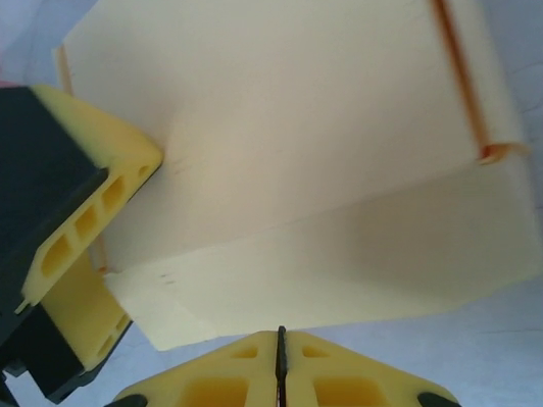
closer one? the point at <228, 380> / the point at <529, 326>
It's the point at <228, 380>.
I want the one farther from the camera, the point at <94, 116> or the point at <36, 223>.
The point at <94, 116> is further.
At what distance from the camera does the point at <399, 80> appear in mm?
The depth is 89mm.
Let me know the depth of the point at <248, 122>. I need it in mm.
Somewhere near 114mm.
